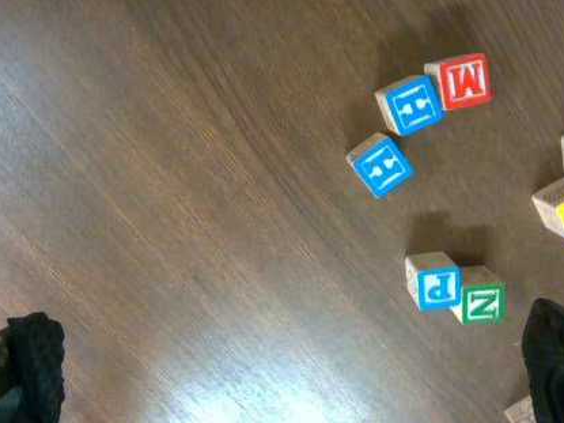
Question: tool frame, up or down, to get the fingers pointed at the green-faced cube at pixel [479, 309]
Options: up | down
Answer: down

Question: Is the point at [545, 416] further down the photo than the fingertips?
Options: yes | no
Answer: yes

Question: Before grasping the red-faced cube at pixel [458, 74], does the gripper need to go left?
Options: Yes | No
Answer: No

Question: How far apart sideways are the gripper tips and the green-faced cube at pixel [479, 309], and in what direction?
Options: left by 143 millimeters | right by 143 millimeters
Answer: right by 143 millimeters

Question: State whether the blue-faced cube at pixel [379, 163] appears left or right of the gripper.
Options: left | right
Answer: right

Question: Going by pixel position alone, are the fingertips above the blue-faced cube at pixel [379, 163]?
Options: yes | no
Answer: no

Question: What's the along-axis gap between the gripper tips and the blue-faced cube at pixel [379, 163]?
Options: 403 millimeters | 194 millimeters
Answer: 194 millimeters

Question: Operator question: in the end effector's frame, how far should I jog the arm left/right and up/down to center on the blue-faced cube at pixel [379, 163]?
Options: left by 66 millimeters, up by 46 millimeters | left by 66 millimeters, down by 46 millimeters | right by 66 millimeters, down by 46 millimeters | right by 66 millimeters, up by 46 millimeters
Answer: right by 66 millimeters, down by 46 millimeters

